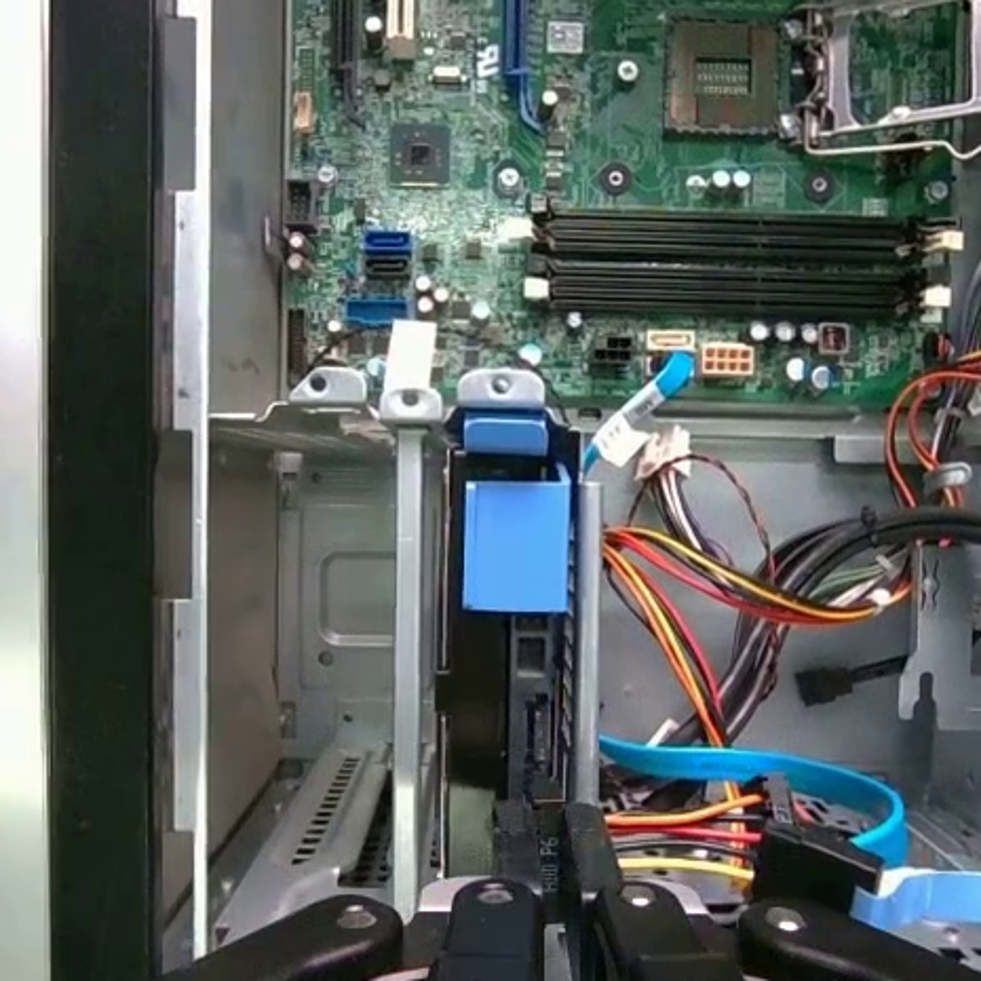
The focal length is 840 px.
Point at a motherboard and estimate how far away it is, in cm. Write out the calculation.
Pixel: (579, 184)
Opposite edges: (283, 204), (952, 204)
Span in pixels = 952 - 283 = 669 px
Real span: about 24.4 cm
Distance from the camera = focal length * real span / span in pixels = 840 * 24.4 / 669 = 30.6 cm
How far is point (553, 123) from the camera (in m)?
0.30
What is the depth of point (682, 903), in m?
0.11
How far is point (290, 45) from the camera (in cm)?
30.2
